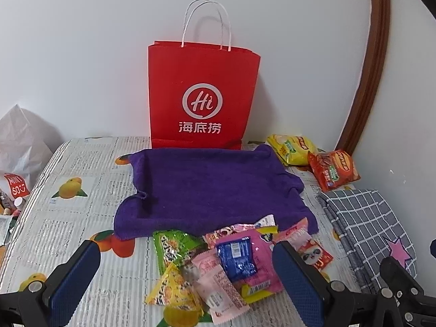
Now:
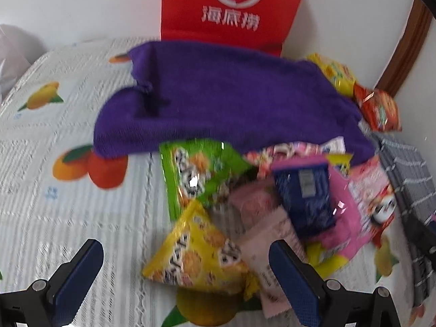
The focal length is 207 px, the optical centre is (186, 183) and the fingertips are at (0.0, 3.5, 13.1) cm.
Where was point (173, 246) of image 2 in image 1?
[160, 285]
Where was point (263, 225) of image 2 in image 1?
[209, 274]
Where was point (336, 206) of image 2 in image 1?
[257, 261]
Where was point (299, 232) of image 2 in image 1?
[231, 278]
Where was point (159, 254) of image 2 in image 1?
[154, 291]
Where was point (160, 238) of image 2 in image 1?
[154, 283]
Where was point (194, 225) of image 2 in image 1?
[171, 275]
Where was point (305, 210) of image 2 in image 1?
[234, 265]
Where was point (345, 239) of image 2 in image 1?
[265, 280]
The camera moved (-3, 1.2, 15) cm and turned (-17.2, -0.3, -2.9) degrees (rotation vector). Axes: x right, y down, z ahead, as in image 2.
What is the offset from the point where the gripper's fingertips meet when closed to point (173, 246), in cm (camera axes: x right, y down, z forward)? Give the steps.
In image 1: (160, 285)
Lens distortion: too large to triangulate
Depth ≈ 14.0 cm
Right of the camera = (x - centre x) * depth / focal length = (173 - 186) * 14.0 / 207 = -0.9 cm
Down from the camera = (y - centre y) * depth / focal length = (246 - 183) * 14.0 / 207 = 4.3 cm
From the fingertips = (right, down, depth) - fingertips = (-0.9, 4.3, 14.0) - (0.0, 3.5, 13.1) = (-0.9, 0.8, 0.9) cm
Is that point where the fingertips would close? maybe
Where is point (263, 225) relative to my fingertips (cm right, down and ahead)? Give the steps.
In image 1: (209, 274)
Lens distortion: small
With the camera's turn undone = (209, 274) rotated by (17.2, 0.3, 2.9) degrees = (205, 208)
Shift in x = 205 - 263 = -58 px
Pixels from centre = 205 - 186 = 19 px
Depth = (focal length * move right - pixels from centre * move ahead) / shift = (207 * (-3) - 19 * 15) / (-58) = (-621 - 285) / (-58) = -906 / (-58) = 15.6 cm
Right of the camera ≈ 6.1 cm
Down from the camera ≈ 3.3 cm
From the fingertips = (right, down, depth) - fingertips = (6.1, 3.3, 15.6) - (0.0, 3.5, 13.1) = (6.1, -0.2, 2.5) cm
Is that point where the fingertips would close? no
